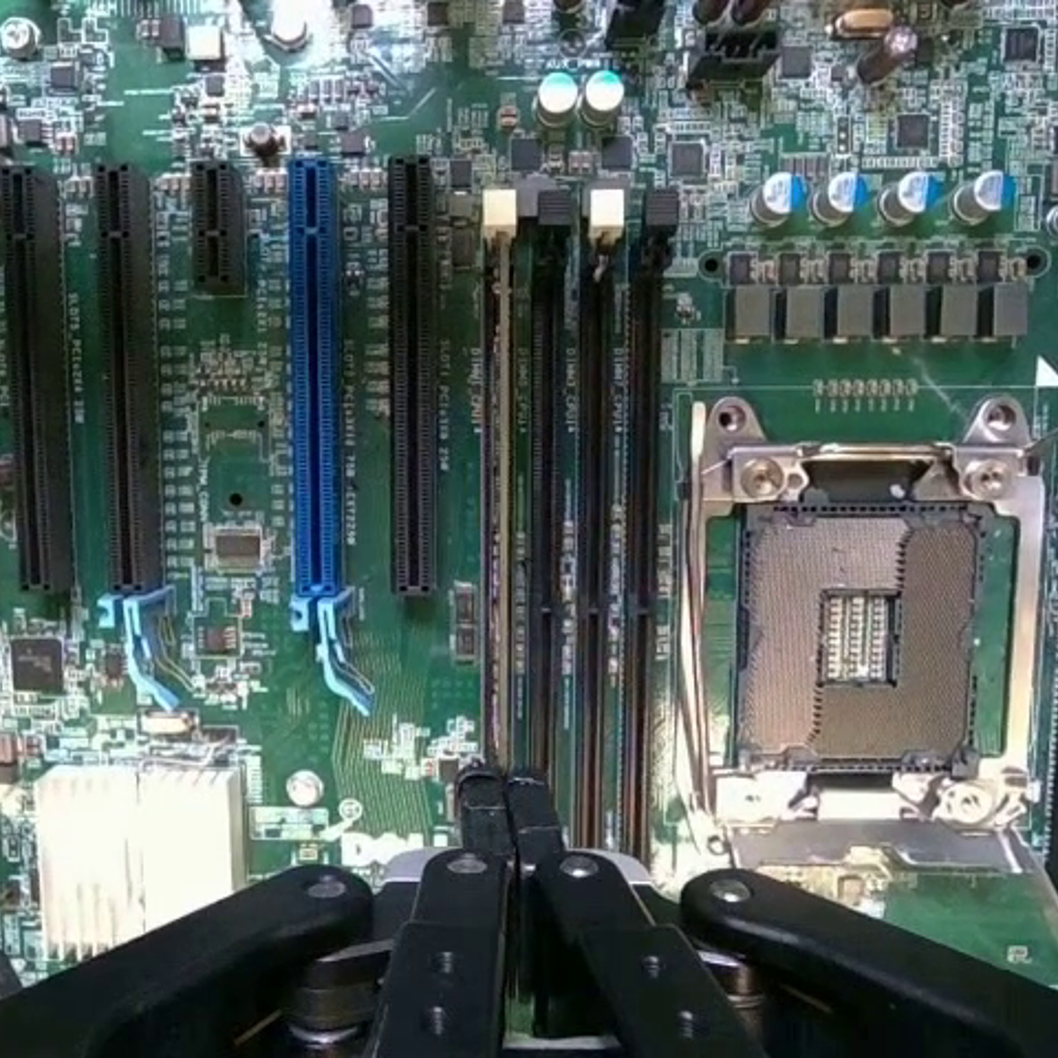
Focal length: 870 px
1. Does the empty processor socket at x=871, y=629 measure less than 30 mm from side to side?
No
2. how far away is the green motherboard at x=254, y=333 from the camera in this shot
188 mm
